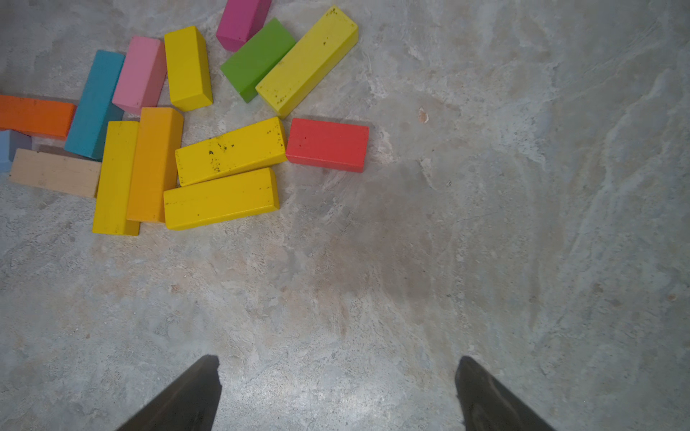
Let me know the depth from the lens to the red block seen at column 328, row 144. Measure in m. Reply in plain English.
The distance from the camera to the red block seen at column 328, row 144 is 0.185 metres.
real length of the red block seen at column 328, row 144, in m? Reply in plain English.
The estimated length of the red block seen at column 328, row 144 is 0.061 metres.
